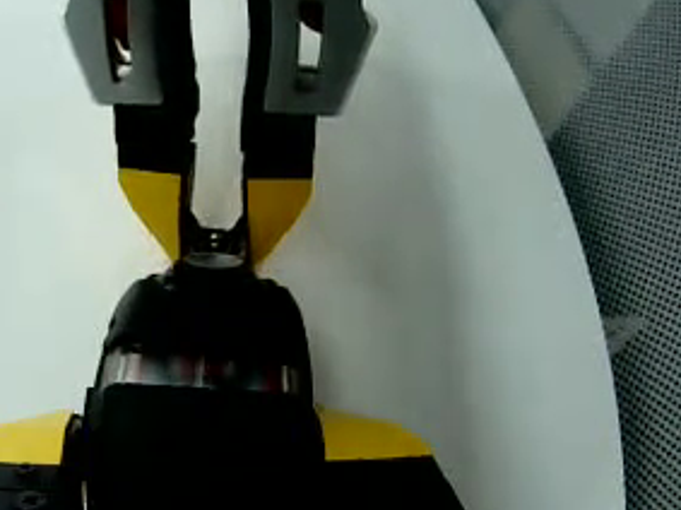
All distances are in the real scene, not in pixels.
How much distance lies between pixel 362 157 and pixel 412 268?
57mm

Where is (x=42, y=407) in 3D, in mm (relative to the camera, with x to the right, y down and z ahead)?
(-97, 56, 149)

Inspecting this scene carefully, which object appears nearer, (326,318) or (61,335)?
(61,335)

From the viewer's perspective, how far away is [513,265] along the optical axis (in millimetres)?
220

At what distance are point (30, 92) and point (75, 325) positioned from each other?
12.4cm

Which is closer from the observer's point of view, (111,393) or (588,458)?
(111,393)

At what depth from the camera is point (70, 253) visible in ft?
0.58

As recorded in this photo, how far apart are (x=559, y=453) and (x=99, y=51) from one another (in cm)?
21.8

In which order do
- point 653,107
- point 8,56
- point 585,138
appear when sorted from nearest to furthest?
point 8,56 → point 653,107 → point 585,138

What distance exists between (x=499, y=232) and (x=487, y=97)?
8.6cm

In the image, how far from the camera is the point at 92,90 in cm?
13.2

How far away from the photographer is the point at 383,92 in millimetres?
252

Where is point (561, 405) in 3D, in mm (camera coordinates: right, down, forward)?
(94, 64, 194)

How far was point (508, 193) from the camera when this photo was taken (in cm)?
23.8

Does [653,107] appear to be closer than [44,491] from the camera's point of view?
No

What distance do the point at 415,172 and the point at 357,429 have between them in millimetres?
151

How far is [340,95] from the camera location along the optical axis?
144 millimetres

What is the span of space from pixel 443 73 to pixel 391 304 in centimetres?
14.3

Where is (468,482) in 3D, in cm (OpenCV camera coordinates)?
(5.0, 8.4, 17.3)

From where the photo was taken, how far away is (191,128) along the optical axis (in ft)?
0.51

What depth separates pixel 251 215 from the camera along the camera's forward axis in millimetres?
169

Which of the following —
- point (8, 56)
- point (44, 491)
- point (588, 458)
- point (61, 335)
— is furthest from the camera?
point (8, 56)

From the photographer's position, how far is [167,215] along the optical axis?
163 millimetres
